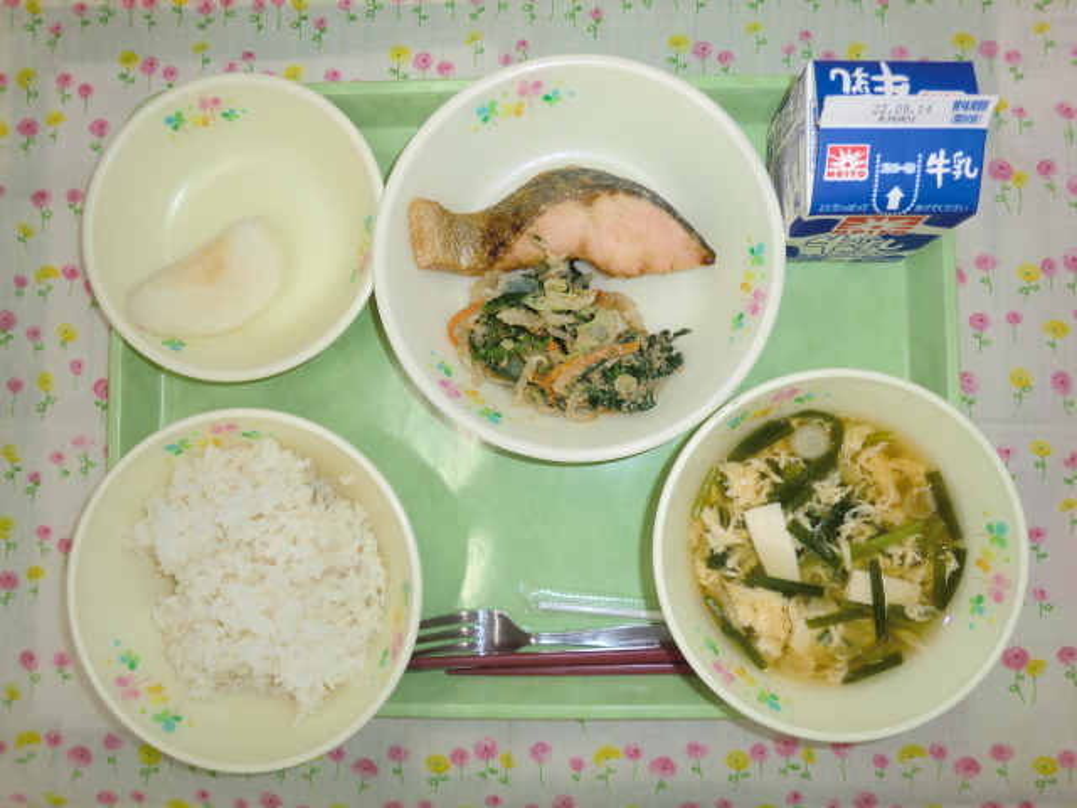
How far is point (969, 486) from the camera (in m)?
0.28
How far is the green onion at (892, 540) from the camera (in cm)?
31.1
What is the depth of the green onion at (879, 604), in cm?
30.7
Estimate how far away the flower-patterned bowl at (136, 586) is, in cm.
31.2
